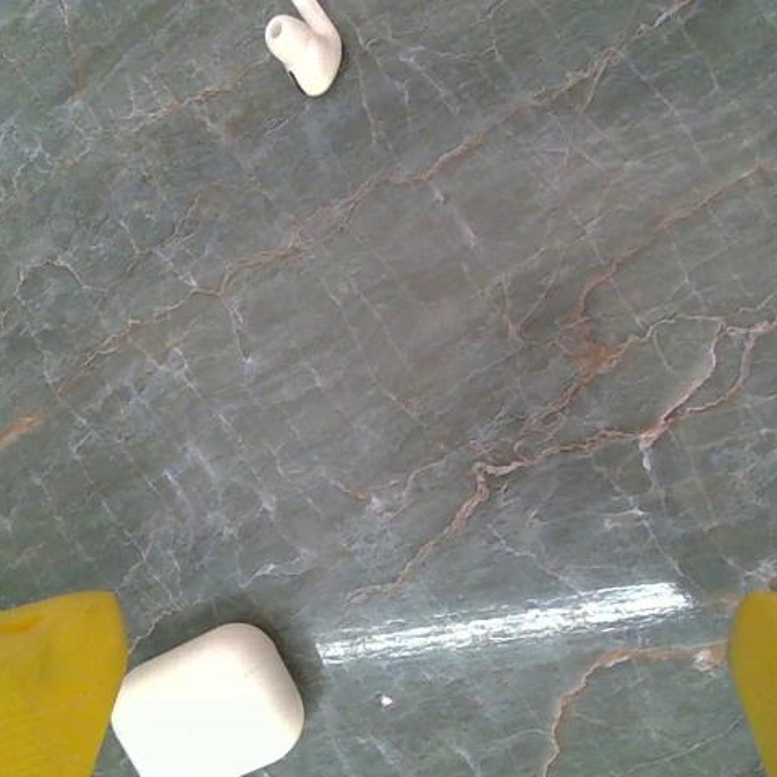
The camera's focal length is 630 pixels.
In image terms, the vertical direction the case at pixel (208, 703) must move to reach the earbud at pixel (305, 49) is up.
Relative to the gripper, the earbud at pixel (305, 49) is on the left.
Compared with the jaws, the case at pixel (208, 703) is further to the left in the image.
